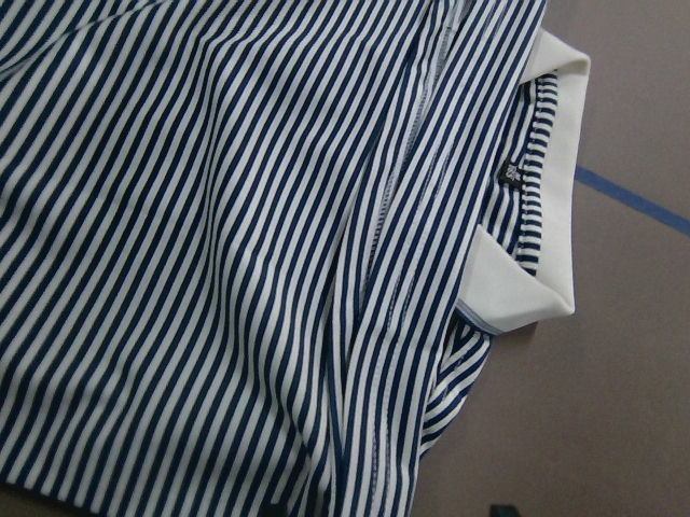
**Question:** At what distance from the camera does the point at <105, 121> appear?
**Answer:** 22.5 centimeters

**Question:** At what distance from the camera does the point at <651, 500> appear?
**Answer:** 24.0 centimeters

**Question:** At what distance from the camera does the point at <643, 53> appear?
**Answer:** 32.6 centimeters

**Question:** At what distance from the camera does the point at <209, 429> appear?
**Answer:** 20.0 centimeters

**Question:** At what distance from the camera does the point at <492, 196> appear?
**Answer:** 26.1 centimeters

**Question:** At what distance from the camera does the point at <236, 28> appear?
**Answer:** 25.8 centimeters

